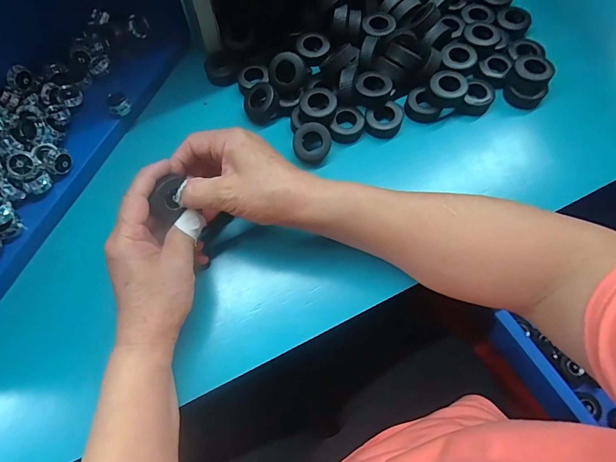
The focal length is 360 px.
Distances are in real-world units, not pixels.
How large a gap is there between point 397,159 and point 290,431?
39.2cm

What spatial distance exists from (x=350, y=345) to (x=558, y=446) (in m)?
0.319

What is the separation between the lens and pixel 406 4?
1.417 feet

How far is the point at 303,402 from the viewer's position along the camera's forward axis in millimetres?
523

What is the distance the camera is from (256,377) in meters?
0.528

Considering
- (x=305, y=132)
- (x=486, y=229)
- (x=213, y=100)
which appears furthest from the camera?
(x=213, y=100)

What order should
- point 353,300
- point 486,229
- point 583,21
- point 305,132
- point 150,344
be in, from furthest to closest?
point 583,21
point 305,132
point 353,300
point 486,229
point 150,344

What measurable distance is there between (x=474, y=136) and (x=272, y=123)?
0.706 feet

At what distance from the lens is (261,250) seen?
33.6cm

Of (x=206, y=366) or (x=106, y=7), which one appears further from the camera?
(x=106, y=7)

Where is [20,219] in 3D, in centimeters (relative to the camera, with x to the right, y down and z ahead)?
(-27.0, -1.1, 31.3)

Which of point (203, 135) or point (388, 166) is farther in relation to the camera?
point (388, 166)

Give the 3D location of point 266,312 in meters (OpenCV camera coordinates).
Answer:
(-0.038, 0.072, 0.316)

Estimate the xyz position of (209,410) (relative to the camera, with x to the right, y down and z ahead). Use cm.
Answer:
(-14.1, 25.4, 50.0)

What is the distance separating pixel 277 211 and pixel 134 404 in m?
0.165

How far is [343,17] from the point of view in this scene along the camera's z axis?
399 mm

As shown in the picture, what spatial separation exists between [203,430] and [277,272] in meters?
0.306

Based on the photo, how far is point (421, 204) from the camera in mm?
282

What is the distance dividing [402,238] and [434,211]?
1.18 inches

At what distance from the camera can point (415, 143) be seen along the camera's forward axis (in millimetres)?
402

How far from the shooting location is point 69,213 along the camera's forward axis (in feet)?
1.132

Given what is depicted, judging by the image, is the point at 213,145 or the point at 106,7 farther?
the point at 106,7

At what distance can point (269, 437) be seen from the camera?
0.500 m
